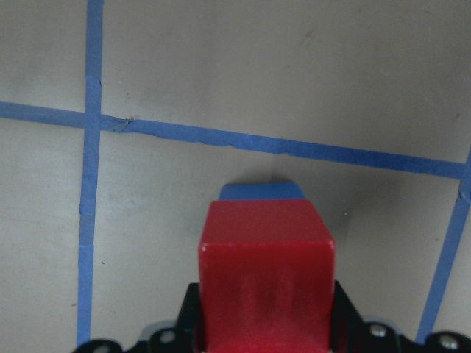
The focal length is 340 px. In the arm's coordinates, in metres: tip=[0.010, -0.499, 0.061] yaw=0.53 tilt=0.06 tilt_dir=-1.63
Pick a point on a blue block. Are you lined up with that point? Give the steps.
Blue block: at (261, 191)
Where the gripper would land: (262, 300)
Offset right in the image ≈ 0.001 m
Offset up in the image ≈ 0.042 m
Image right, in the arm's axes = (cos(yaw), sin(yaw)) = (cos(0.53), sin(0.53)) = (0.863, 0.506)
Image up, in the arm's axes = (-sin(yaw), cos(yaw)) = (-0.506, 0.863)
Move = offset right × image right + offset up × image up = 0.001 × (0.863, 0.506) + 0.042 × (-0.506, 0.863) = (-0.020, 0.037) m
Target = tip + move = (0.010, -0.499) + (-0.020, 0.037) = (-0.010, -0.462) m
Distance to move = √((-0.020)² + 0.037²) = 0.042 m
Lined up (within 0.02 m)? 0.042 ≥ 0.02, so no
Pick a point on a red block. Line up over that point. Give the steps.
Red block: at (265, 272)
Where the gripper would land: (262, 300)
Offset right in the image ≈ 0.000 m
Offset up in the image ≈ 0.026 m
Image right, in the arm's axes = (cos(yaw), sin(yaw)) = (cos(0.53), sin(0.53)) = (0.863, 0.506)
Image up, in the arm's axes = (-sin(yaw), cos(yaw)) = (-0.506, 0.863)
Move = offset right × image right + offset up × image up = 0.000 × (0.863, 0.506) + 0.026 × (-0.506, 0.863) = (-0.013, 0.022) m
Target = tip + move = (0.010, -0.499) + (-0.013, 0.022) = (-0.003, -0.477) m
Distance to move = √((-0.013)² + 0.022²) = 0.026 m
Lined up already (within 0.02 m)? 0.026 ≥ 0.02, so no
